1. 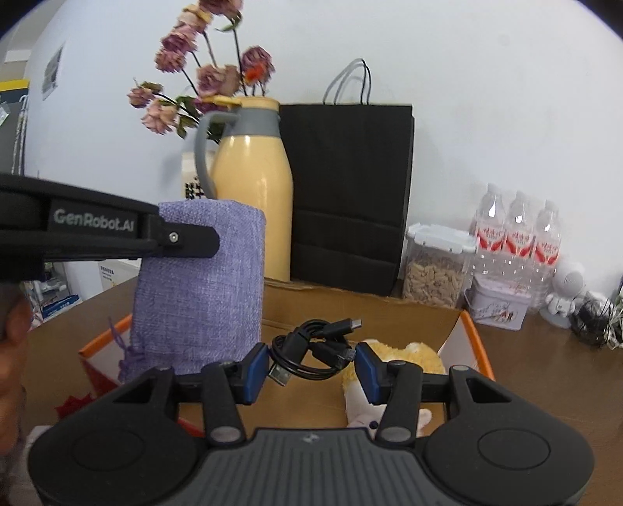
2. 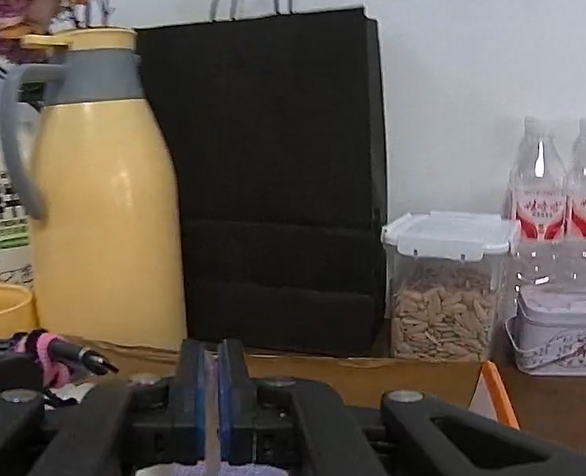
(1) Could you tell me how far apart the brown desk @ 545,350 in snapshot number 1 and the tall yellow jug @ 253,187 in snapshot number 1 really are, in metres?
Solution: 0.517 metres
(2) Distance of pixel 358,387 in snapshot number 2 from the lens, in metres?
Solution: 0.388 metres
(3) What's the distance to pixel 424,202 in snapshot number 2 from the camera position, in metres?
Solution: 0.625 metres
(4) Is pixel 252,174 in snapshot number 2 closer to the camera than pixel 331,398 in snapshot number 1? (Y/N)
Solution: N
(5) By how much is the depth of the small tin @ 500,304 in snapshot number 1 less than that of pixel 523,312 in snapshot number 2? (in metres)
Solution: 0.108 metres
